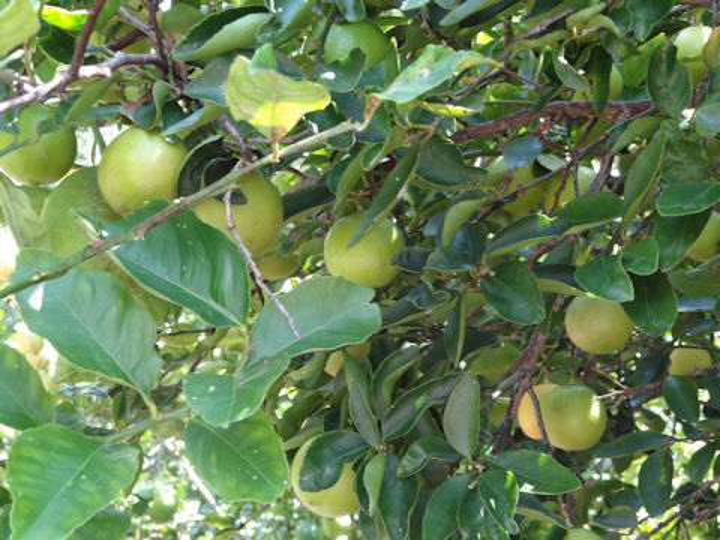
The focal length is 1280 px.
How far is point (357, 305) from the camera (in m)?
0.809
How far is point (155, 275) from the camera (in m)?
0.805
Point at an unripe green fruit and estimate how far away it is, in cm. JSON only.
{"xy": [138, 168], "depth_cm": 88.1}
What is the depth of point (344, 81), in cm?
80.0
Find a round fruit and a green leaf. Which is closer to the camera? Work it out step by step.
Round fruit: at (249, 213), depth: about 91.8 cm
Green leaf: at (188, 264), depth: about 81.0 cm
Comparison: 81.0 < 91.8
Closer to the camera: green leaf
